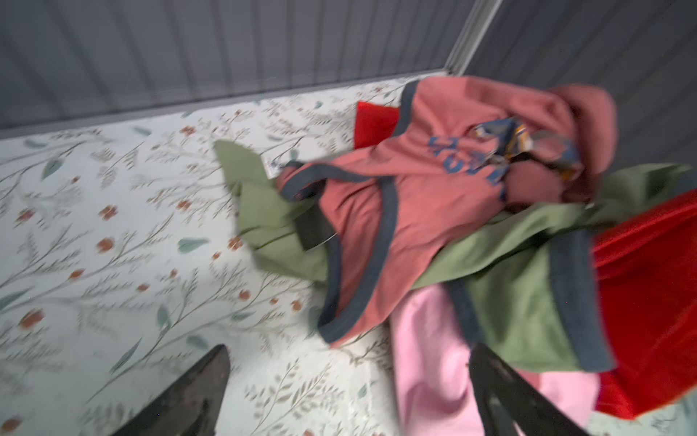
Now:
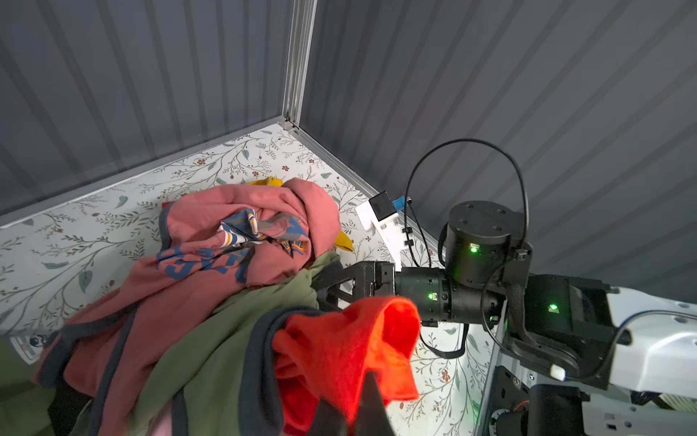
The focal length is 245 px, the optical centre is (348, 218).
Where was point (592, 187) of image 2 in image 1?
out of view
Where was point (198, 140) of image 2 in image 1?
[372, 73]
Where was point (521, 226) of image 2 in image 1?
moved
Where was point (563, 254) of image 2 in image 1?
out of view
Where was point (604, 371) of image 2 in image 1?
moved
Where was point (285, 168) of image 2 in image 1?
hidden
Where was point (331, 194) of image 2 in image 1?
hidden
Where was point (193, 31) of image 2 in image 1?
out of view
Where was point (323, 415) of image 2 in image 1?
on the gripper
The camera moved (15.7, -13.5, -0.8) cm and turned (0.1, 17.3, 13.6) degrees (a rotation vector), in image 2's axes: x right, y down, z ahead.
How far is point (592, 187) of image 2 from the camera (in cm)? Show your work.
Match in image 1: out of view, so can't triangulate
Estimated depth: about 41.6 cm
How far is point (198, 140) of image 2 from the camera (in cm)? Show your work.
Match in image 1: (372, 73)
Lens distortion: small, but non-square pixels can throw off triangulation
Estimated depth: about 56.4 cm
